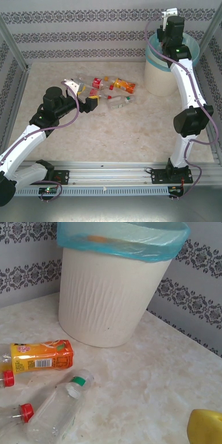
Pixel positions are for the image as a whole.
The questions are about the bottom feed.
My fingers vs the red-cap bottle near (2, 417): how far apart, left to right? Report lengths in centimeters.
12.4 cm left
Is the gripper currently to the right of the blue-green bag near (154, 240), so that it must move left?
no
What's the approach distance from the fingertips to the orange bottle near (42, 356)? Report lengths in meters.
0.313 m
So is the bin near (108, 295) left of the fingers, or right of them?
right
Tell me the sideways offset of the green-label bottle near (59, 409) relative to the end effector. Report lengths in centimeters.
3.8 cm left
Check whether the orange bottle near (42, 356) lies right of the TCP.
no
